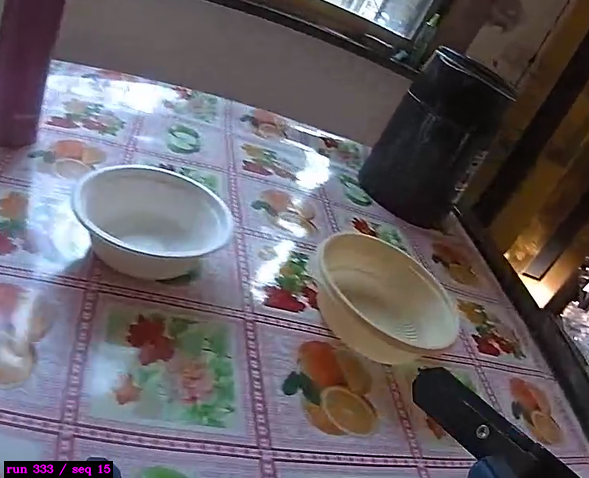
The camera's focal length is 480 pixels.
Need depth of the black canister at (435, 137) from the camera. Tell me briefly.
Looks like 62.9 cm.
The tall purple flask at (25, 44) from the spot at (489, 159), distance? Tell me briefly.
Best guess: 160.8 cm.
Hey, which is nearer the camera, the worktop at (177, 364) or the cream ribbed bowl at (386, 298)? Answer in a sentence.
I'd say the worktop.
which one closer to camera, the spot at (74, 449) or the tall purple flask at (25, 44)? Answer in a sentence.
That would be the spot at (74, 449).
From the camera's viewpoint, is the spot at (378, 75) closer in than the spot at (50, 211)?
No
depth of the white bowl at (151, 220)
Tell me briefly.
Close to 41.2 cm.
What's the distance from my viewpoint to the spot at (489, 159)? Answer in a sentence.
That's 167.0 cm.
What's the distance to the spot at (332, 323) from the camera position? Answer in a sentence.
The spot at (332, 323) sits about 39.2 cm away.
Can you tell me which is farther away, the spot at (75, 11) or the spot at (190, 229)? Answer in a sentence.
The spot at (75, 11) is deeper.
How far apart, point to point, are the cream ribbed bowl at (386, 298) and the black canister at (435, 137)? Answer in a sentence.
The distance is about 27.2 cm.
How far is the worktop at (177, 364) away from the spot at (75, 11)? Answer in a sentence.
I get 120.3 cm.
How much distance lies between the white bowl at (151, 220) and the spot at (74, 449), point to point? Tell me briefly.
22.5 cm
